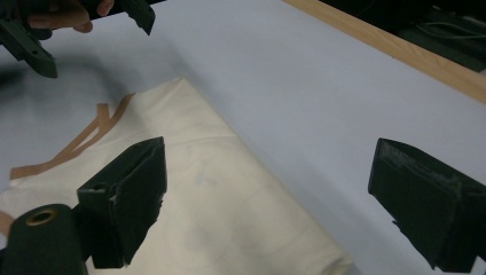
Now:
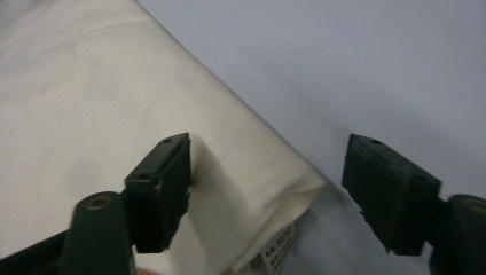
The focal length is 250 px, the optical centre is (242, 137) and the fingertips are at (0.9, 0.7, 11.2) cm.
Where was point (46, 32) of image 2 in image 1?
[165, 131]
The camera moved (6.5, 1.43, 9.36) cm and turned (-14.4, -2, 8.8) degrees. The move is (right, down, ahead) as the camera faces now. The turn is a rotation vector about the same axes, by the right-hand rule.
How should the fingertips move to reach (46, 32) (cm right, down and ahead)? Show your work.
Match in image 1: (165, 131)
Lens distortion: small
Corrected for the turn = (165, 131) rotated by (14.4, 2, -8.8) degrees = (167, 79)
Parallax in x = 167 − 46 = 121 px
Pixels from centre = 167 − 242 = -75 px
Depth = (focal length × move right − pixels from centre × move ahead) ÷ parallax = (250 × 6.5 − (-75) × 9.36) ÷ 121 = (1625 − (-702)) ÷ 121 = 2327 ÷ 121 = 19.2 cm
Right of the camera ≈ -15.2 cm
Down from the camera ≈ -8.1 cm
From the fingertips = (right, down, depth) − fingertips = (-15.2, -8.1, 19.2) − (0.9, 0.7, 11.2) = (-16.1, -8.8, 8.0) cm
Would closing now pinch that exact spot? no
